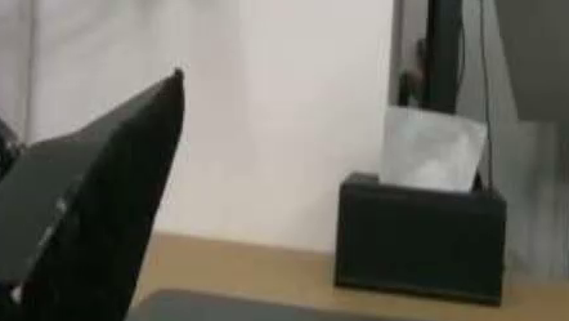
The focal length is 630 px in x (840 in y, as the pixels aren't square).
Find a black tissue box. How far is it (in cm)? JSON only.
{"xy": [407, 241], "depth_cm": 72.9}
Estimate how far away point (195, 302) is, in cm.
63.5
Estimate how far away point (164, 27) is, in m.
0.90
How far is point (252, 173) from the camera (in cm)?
89.2
